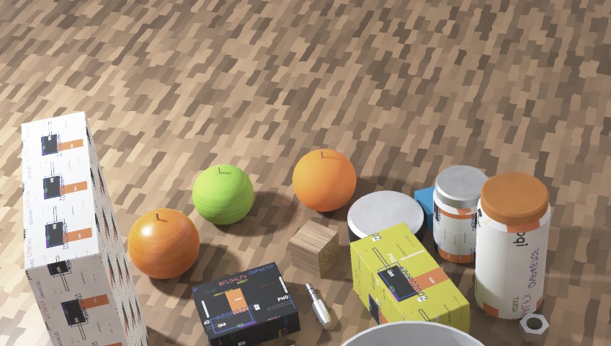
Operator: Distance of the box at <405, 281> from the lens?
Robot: approximately 100.9 cm
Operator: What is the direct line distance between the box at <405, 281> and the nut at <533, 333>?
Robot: approximately 13.9 cm
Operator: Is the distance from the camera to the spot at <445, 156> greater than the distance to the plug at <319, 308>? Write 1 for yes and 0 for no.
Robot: 1
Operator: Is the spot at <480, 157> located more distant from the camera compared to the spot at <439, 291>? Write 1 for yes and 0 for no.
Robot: 1
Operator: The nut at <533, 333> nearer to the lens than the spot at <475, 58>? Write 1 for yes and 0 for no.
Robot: 1
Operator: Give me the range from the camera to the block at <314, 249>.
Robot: approximately 109.9 cm
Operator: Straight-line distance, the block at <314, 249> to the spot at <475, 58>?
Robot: approximately 45.0 cm
